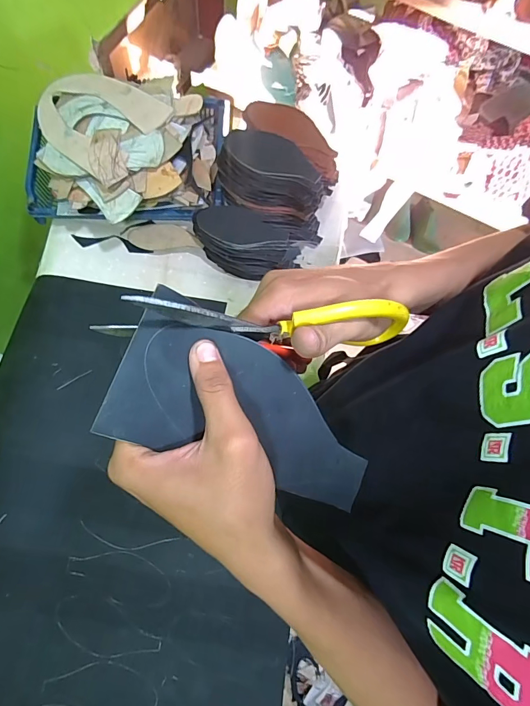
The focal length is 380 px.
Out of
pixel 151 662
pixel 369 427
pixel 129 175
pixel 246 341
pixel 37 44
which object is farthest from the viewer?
pixel 37 44

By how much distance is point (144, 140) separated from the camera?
0.678 m

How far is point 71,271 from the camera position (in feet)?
2.446

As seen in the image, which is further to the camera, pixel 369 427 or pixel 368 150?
pixel 368 150

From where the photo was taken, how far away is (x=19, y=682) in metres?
0.489

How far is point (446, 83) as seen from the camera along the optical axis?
1.077m

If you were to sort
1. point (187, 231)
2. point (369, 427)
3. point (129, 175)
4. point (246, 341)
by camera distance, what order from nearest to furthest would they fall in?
point (246, 341), point (369, 427), point (129, 175), point (187, 231)

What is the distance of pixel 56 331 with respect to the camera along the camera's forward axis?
0.685 meters

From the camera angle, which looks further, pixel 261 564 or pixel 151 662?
pixel 151 662

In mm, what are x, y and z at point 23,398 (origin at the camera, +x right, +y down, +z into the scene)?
(-439, 84, 637)

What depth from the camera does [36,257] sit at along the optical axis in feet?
4.147

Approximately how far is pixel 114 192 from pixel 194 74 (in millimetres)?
1129

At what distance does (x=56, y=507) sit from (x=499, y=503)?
0.646 meters

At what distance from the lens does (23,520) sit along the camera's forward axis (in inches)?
22.63

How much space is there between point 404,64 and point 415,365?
101.5 cm

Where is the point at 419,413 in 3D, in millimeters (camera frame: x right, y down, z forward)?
(109, 47, 294)

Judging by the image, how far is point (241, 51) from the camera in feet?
3.602

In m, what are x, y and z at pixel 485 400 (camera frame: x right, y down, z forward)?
(0.128, 0.031, 0.246)

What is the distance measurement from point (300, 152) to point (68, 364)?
1.805 ft

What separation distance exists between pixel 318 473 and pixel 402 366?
0.417ft

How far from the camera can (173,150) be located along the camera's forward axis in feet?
2.254

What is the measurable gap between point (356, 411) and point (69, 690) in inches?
23.99

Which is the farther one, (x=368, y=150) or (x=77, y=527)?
(x=368, y=150)
